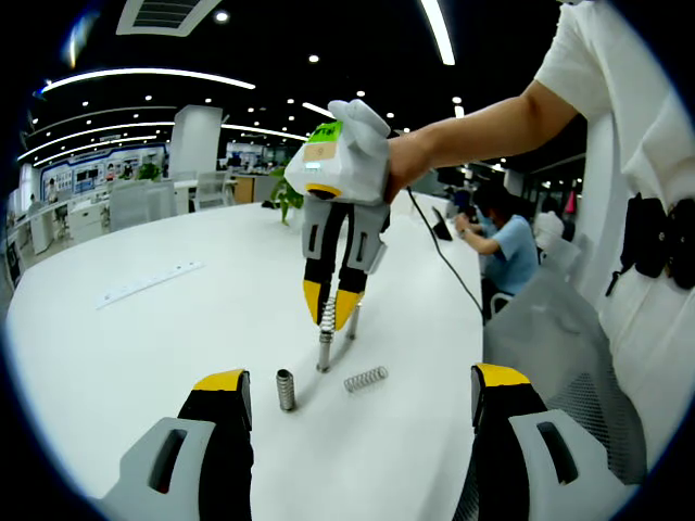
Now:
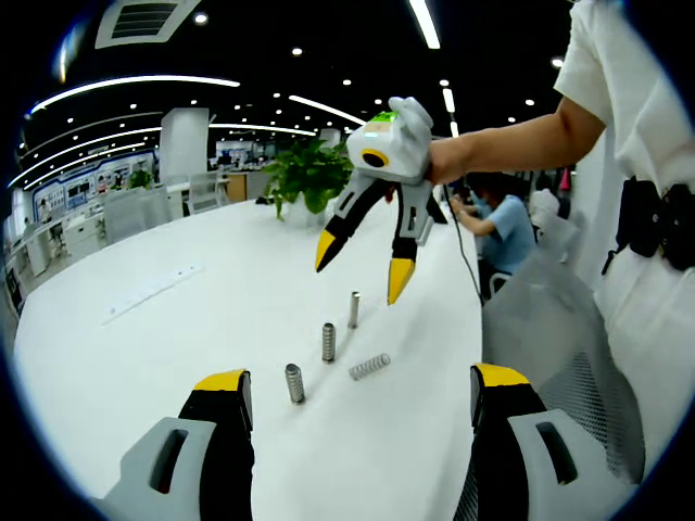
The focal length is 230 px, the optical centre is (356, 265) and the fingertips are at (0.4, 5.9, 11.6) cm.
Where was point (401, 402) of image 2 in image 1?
[396, 416]
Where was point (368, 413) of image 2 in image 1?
[362, 425]
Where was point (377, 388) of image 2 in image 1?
[373, 400]
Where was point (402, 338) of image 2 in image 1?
[400, 350]
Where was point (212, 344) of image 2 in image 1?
[207, 341]
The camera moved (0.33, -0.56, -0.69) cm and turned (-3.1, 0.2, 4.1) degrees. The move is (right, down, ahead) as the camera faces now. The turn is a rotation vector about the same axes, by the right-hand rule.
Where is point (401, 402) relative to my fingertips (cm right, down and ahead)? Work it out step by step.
Match in image 1: (396, 416)
Lens distortion: too large to triangulate
Estimated depth ~ 22.2 cm
Right of the camera ~ 5.1 cm
Down from the camera ~ 15.4 cm
From the fingertips = (right, down, depth) - fingertips = (5.1, 15.4, 22.2) - (0.4, 5.9, 11.6) = (4.7, 9.5, 10.6) cm
Would the fingertips close on that exact spot? no
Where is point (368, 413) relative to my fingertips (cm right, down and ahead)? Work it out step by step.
Match in image 1: (362, 425)
Lens distortion: too large to triangulate
Estimated depth ~ 20.8 cm
Right of the camera ~ 1.3 cm
Down from the camera ~ 15.7 cm
From the fingertips = (right, down, depth) - fingertips = (1.3, 15.7, 20.8) - (0.4, 5.9, 11.6) = (0.9, 9.8, 9.2) cm
Would the fingertips close on that exact spot? no
